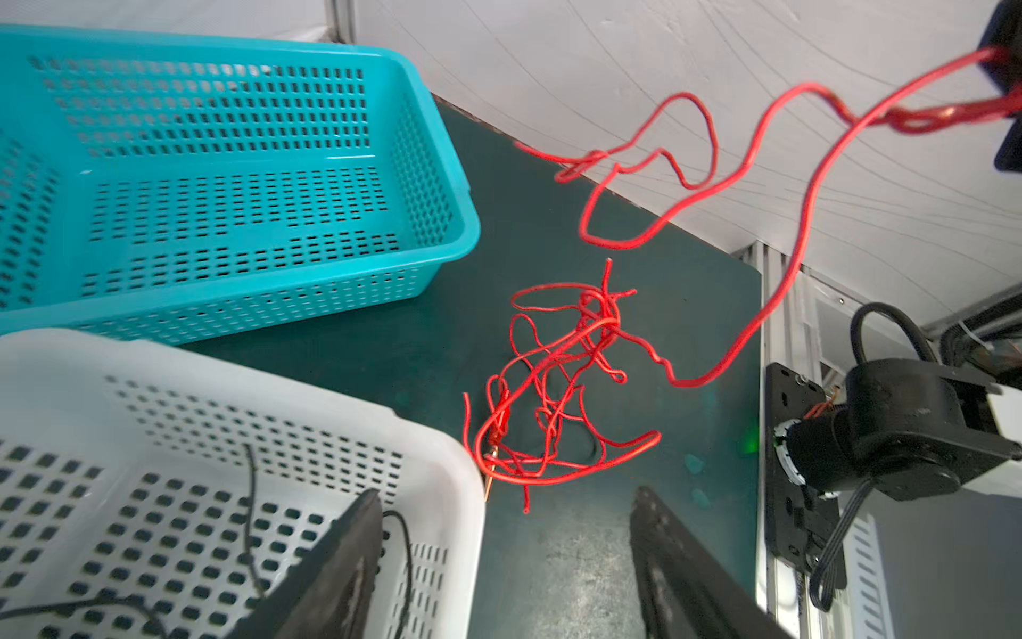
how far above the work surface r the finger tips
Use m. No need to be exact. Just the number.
0.21
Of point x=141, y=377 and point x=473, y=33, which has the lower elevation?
point x=473, y=33
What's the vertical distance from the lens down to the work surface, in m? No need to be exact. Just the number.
0.32
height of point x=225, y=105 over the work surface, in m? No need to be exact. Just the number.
0.06
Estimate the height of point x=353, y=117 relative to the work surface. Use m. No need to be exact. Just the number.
0.04
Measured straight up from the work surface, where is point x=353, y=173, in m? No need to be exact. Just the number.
0.00
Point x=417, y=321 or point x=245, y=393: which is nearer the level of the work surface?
point x=417, y=321
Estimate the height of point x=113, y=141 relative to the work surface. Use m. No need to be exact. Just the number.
0.03
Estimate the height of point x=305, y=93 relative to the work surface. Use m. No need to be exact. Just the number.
0.07
